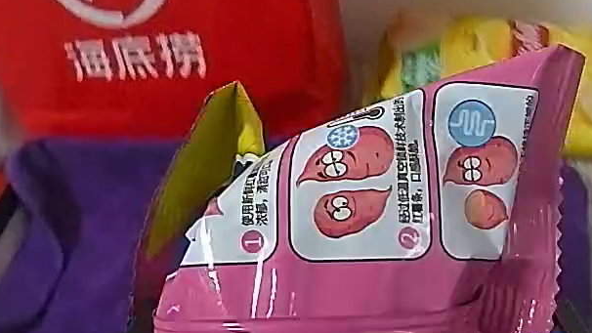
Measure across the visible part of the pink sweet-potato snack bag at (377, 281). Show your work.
Actual span ≈ 5.9 cm
Edges: (181, 260), (554, 300)
Span in pixels = √((554 - 181)² + (300 - 260)²) = 375 px
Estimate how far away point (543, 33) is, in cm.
39.2
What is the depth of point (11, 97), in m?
0.366
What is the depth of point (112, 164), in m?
0.366
